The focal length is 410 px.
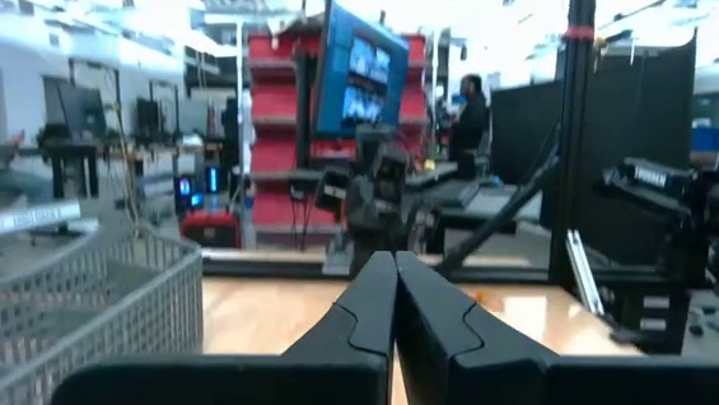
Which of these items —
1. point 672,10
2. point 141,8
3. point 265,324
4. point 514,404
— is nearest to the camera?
point 514,404

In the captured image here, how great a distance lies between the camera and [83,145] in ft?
12.808

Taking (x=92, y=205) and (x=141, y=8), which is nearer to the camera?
(x=92, y=205)

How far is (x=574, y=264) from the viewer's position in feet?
2.561

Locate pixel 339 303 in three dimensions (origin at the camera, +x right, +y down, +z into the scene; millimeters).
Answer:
(-4, 18, 74)

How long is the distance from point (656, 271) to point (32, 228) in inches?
41.46

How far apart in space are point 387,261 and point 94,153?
4.681 metres

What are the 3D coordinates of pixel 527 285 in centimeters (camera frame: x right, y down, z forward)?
(34.0, 16.9, 83.3)

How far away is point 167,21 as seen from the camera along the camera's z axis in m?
4.606

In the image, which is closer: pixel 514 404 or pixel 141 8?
pixel 514 404

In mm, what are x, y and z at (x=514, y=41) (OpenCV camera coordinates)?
(1663, -1725, 4374)

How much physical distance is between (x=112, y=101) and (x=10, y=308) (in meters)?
4.826

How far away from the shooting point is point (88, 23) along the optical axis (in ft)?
14.117

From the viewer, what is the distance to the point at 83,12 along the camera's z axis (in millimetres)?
4312

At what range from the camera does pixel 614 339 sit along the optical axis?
1.967 ft

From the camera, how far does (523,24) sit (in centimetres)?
433.0

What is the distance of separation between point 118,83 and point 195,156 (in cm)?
109.1

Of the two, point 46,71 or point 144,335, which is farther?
point 46,71

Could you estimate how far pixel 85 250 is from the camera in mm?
418

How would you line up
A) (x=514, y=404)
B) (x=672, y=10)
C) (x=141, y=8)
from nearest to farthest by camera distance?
1. (x=514, y=404)
2. (x=672, y=10)
3. (x=141, y=8)

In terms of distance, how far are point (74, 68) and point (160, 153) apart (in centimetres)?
121.4

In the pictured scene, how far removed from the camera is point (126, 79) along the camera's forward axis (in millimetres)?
4437

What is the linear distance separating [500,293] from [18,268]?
721mm
